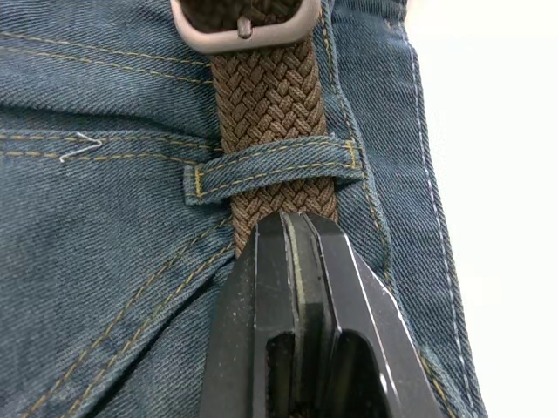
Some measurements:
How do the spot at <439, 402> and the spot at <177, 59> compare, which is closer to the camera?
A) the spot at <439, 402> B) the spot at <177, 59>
A
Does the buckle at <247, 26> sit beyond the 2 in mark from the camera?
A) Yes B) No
A
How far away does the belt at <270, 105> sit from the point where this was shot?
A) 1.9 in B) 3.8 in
B
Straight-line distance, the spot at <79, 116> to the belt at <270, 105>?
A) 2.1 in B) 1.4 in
A
